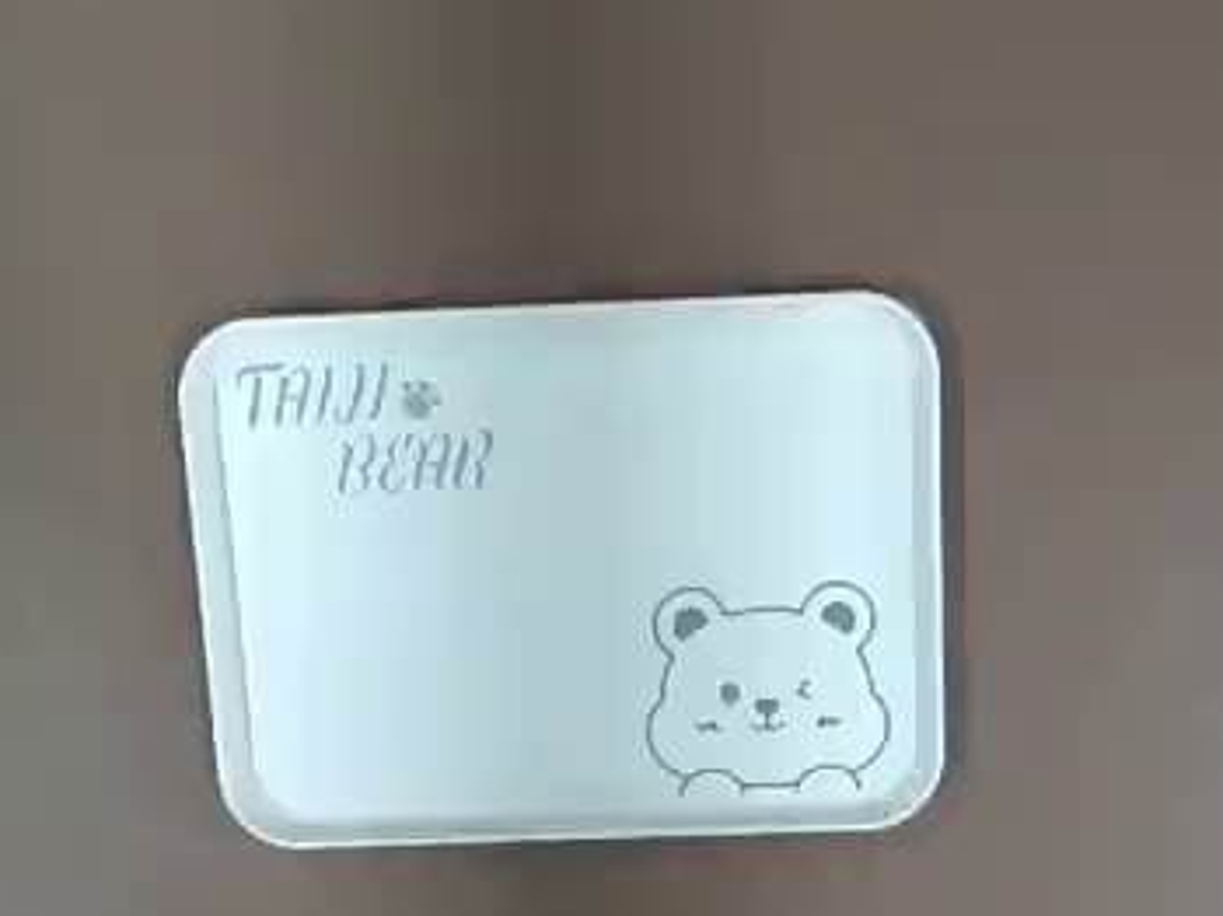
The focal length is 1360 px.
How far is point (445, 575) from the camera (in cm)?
56.5
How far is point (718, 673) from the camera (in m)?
0.569
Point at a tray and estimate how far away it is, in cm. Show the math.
Position in the image: (588, 568)
Edges: (199, 581), (939, 558)
Size in pixels = sqrt((939 - 199)**2 + (581 - 558)**2) = 740 px
Real size ~ 31.0 cm
Depth = focal length * real size / size in pixels = 1360 * 31.0 / 740 = 57.0 cm
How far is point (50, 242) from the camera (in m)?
0.547
